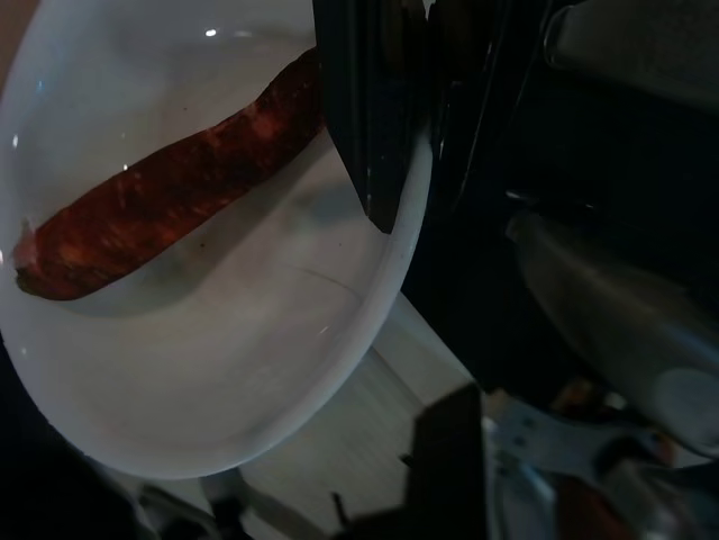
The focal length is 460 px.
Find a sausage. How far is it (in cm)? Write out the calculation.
Location: (158, 218)
Edges: (156, 151), (201, 224)
Size in pixels = sqrt((201 - 156)^2 + (224 - 151)^2) = 86 px
Real size: about 2.5 cm
Depth = focal length * real size / size in pixels = 460 * 2.5 / 86 = 13.4 cm
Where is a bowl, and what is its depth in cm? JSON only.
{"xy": [225, 338], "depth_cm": 14.2}
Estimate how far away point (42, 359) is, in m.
0.134
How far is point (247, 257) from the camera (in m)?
0.151
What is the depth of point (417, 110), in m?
0.072
